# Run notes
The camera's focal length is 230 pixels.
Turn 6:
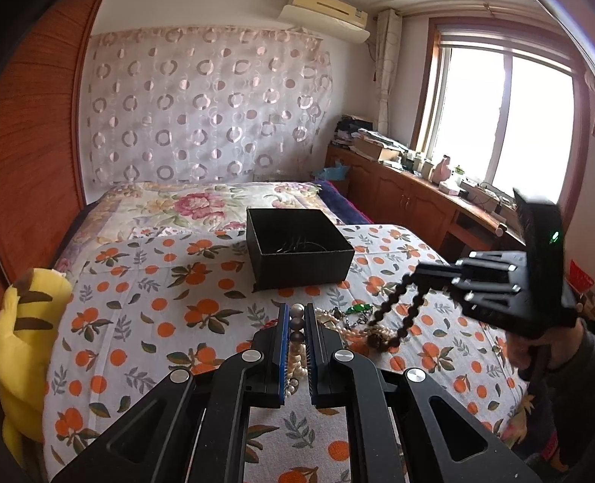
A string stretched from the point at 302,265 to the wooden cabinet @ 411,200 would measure 148 cm.
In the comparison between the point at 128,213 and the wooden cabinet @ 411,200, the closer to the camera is the point at 128,213.
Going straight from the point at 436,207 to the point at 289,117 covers 153 cm.
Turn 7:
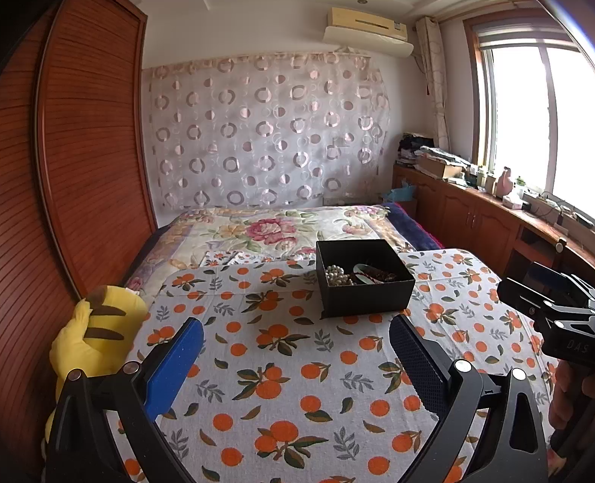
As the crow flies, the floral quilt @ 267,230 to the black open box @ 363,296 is 99 cm.
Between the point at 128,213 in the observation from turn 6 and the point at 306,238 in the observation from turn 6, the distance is 97 cm.
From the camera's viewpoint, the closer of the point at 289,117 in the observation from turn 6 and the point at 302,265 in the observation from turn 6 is the point at 302,265 in the observation from turn 6.
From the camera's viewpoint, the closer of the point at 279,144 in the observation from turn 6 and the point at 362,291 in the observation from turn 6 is the point at 362,291 in the observation from turn 6.
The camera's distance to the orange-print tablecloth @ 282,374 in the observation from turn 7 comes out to 23 cm.
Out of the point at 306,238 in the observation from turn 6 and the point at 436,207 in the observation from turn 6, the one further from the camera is the point at 436,207 in the observation from turn 6.
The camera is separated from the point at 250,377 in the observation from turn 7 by 23 cm.
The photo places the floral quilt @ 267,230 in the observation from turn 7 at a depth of 125 cm.
